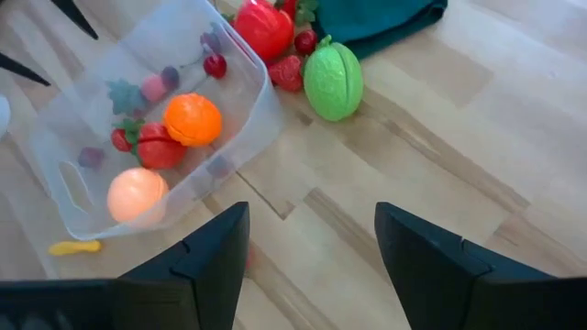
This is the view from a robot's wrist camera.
What's the distance between the point at (x=199, y=180) and the point at (x=285, y=99) in centimeters? Leave out the unit.
=> 11.5
I'm checking: the point at (x=199, y=180) further than 10 centimetres from the camera? Answer yes or no.
=> yes
how far is it the point at (x=389, y=168) to the point at (x=465, y=144)
I need it in centimeters. Leave out the unit.
=> 6.5
So which is further, the point at (x=104, y=133) or the point at (x=499, y=147)?
=> point at (x=104, y=133)
Does the point at (x=389, y=168) appear closer to the camera than the point at (x=285, y=99) in this picture? Answer yes or no.
=> yes
If you measured straight from the point at (x=104, y=133) to the point at (x=499, y=147) with a ruler, what would you get in centimeters? Leave out the unit.
=> 38.2
Could you estimate how far the point at (x=547, y=56) is from the camera in centimeters? Leave out the unit.
=> 24.8
